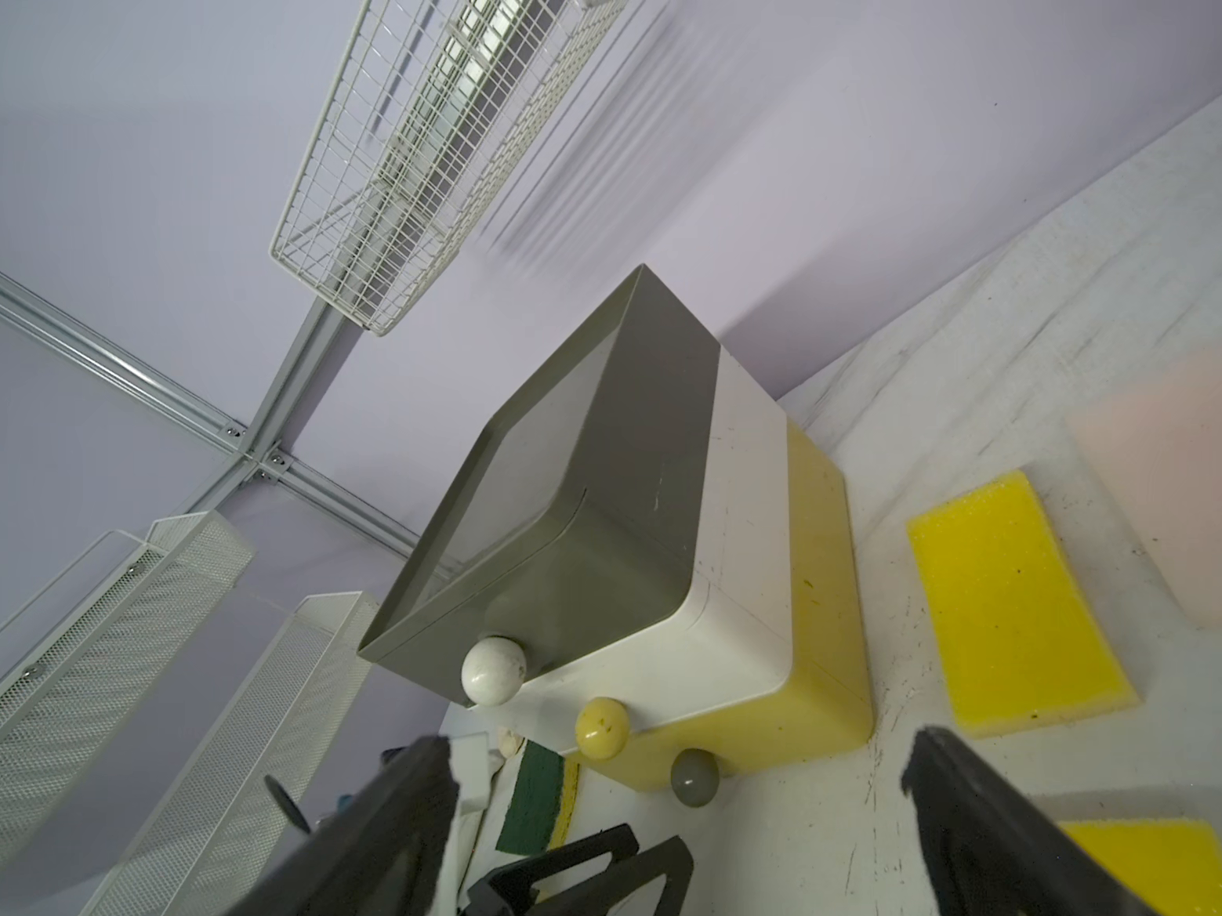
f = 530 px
1. For a two-finger grasp, how wide is the white knob, in cm?
2.7
2. How far off is the white knob from whoever took this picture, in cm?
22.8
